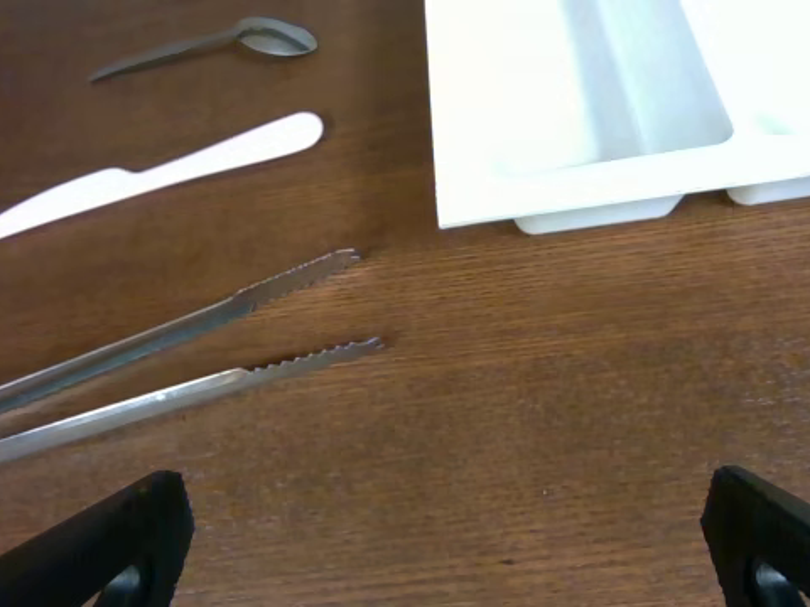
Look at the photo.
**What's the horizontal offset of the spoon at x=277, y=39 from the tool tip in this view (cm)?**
left by 9.2cm

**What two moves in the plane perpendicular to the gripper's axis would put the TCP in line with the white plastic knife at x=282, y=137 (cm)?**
left by 7.9cm, up by 3.0cm

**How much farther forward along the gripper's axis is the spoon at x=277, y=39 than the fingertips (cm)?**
25.0cm

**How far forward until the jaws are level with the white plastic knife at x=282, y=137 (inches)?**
7.6in

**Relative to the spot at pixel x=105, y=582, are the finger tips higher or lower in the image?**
higher

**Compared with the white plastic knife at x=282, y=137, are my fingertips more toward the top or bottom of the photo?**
bottom

